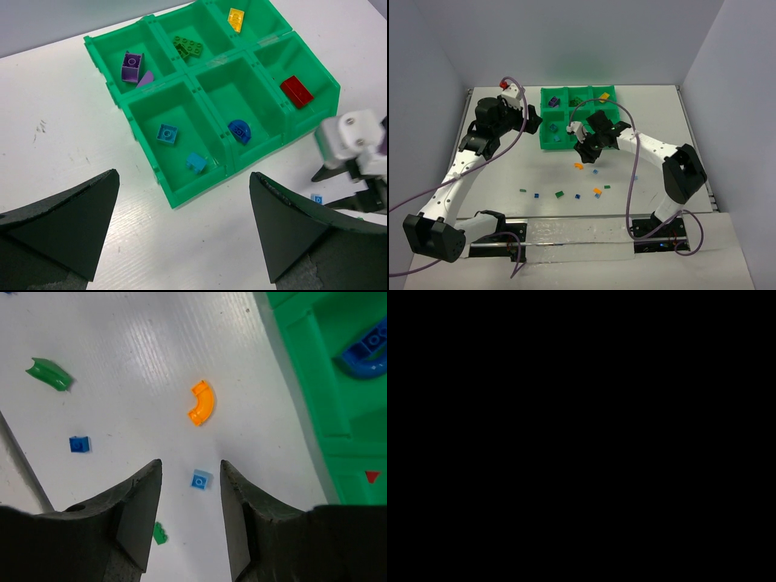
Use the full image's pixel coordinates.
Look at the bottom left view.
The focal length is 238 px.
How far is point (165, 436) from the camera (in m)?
0.242
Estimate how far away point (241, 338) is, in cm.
21.0
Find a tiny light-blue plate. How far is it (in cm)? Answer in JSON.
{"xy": [200, 480], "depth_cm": 23.6}
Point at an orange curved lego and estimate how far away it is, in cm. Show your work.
Pixel: (202, 403)
Opposite edges: (199, 425), (205, 381)
Span in the image = √((205 - 199)² + (425 - 381)²) = 44 px
True span ≈ 4.1 cm
Depth = focal length · true span / span in the image = 238 · 4.1 / 44 = 22.2 cm
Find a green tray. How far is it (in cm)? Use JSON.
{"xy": [302, 371], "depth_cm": 17.8}
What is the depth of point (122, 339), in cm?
22.4
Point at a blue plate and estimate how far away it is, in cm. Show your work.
Pixel: (79, 443)
Opposite edges: (69, 444), (89, 444)
Span in the image = 89 - 69 = 20 px
True span ≈ 2.0 cm
Depth = focal length · true span / span in the image = 238 · 2.0 / 20 = 23.8 cm
